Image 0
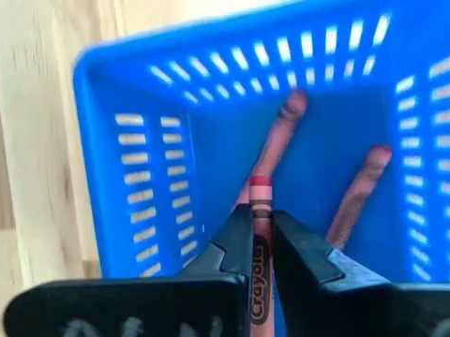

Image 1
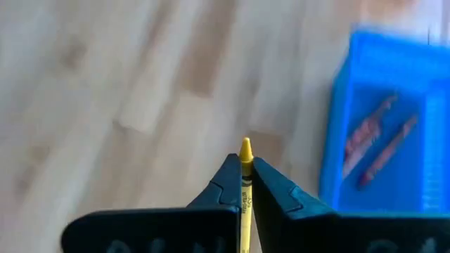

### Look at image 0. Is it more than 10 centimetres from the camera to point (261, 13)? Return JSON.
{"answer": false}

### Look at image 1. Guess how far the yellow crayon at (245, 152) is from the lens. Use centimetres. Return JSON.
{"answer_cm": 10.2}

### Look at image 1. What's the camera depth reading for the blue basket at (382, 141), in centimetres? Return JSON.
{"answer_cm": 21.3}

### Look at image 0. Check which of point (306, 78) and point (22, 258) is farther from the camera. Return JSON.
{"answer": "point (22, 258)"}

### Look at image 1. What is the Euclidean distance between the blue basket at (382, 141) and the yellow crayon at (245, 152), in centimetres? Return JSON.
{"answer_cm": 17.7}

